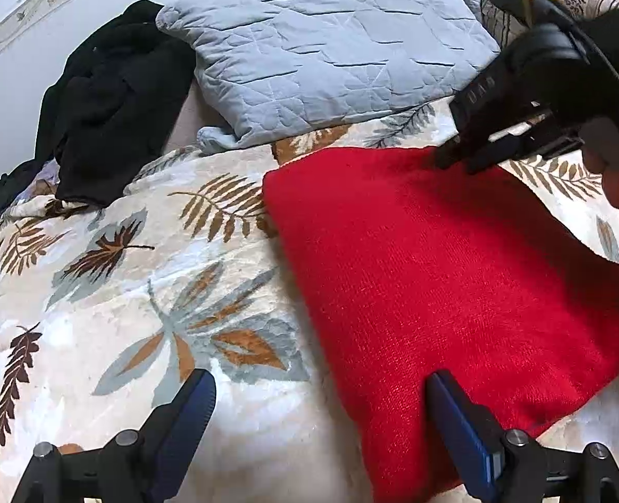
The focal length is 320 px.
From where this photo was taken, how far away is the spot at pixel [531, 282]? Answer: Close to 13.5 cm.
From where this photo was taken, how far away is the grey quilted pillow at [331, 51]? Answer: Close to 39.8 cm.
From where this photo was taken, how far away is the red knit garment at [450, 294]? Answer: Close to 13.3 cm.
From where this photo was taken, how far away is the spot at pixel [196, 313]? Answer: Close to 22.7 cm.
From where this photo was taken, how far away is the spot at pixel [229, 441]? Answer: Close to 14.9 cm.
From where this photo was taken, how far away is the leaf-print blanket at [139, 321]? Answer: Close to 22.7 cm.
